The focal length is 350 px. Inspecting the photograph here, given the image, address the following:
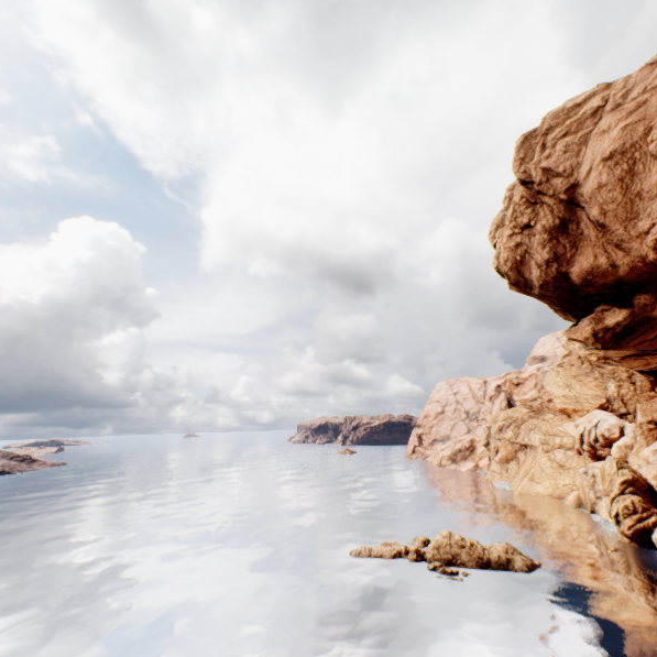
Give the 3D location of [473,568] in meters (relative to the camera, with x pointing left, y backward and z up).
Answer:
(-13.38, -32.40, -22.13)

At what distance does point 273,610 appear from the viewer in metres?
26.2

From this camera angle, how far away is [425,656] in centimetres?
2072

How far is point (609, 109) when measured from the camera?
63.1ft

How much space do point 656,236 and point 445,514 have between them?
46401 mm

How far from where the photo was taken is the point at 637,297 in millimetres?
18576

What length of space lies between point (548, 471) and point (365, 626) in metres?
53.5

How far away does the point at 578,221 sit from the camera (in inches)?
804

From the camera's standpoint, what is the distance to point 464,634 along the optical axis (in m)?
22.7

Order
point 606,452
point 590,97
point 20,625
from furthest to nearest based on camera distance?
1. point 606,452
2. point 20,625
3. point 590,97

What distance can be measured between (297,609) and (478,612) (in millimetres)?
13105

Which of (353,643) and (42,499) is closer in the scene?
(353,643)

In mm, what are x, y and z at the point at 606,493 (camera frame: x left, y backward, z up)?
(-32516, -41125, -19319)

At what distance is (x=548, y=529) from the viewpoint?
1681 inches

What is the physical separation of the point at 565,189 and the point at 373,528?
42.3 metres

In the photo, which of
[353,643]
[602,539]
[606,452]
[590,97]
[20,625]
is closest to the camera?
[590,97]

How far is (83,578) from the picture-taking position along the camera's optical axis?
107 feet

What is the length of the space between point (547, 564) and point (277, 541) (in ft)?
91.0

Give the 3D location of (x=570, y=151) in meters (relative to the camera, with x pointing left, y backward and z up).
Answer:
(-13.93, -20.31, 10.18)

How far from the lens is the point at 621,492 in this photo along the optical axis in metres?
38.9

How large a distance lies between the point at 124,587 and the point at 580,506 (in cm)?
5892

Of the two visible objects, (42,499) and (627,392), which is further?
(42,499)
